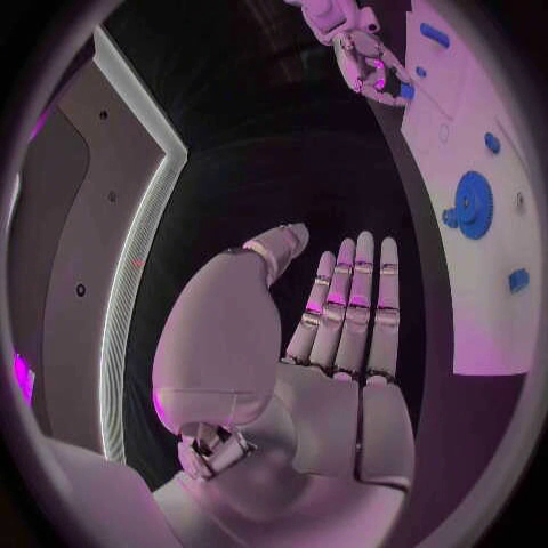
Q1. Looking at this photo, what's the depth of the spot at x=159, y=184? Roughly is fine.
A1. The range from the camera to the spot at x=159, y=184 is 108 cm.

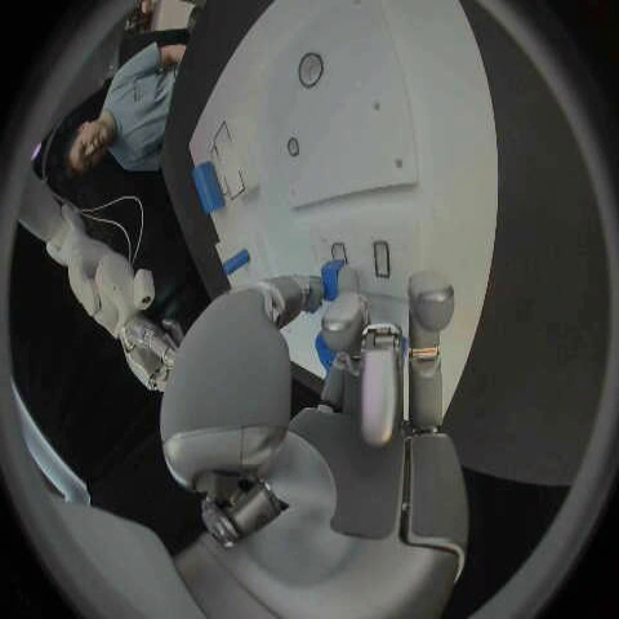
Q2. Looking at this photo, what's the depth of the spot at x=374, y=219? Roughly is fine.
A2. The range from the camera to the spot at x=374, y=219 is 11 cm.

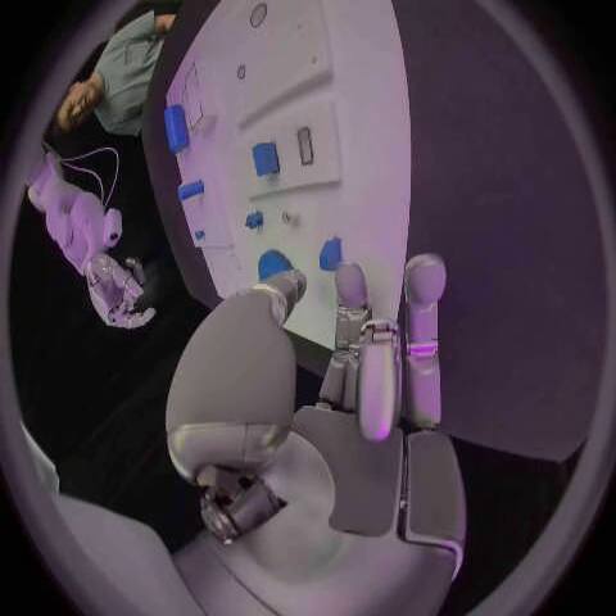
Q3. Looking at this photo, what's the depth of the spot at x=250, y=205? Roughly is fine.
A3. The range from the camera to the spot at x=250, y=205 is 18 cm.

